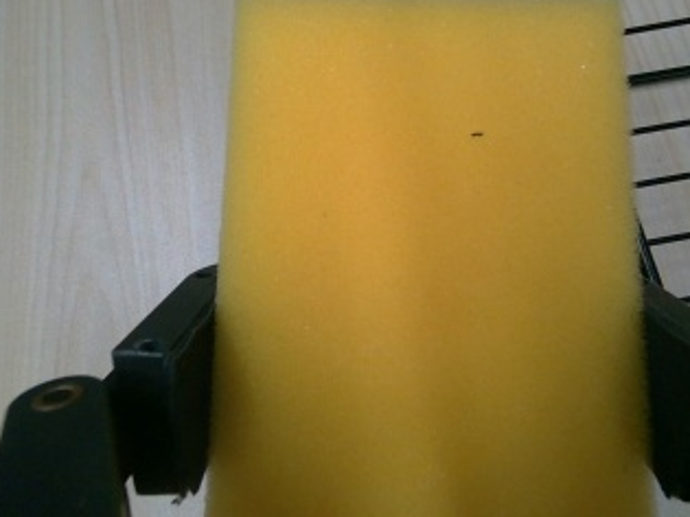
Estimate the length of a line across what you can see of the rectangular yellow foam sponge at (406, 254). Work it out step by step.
Real size ≈ 6.7 cm
Edges: (222, 254), (634, 254)
Size in pixels = 634 - 222 = 412 px
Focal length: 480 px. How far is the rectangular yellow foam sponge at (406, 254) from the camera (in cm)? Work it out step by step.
Distance from the camera = focal length * real size / size in pixels = 480 * 6.7 / 412 = 7.8 cm
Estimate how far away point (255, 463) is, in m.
0.072
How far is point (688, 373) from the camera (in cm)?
6.6
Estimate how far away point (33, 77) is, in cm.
19.2
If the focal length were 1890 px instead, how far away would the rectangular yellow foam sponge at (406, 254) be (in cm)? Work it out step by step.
Distance from the camera = focal length * real size / size in pixels = 1890 * 6.7 / 412 = 30.7 cm
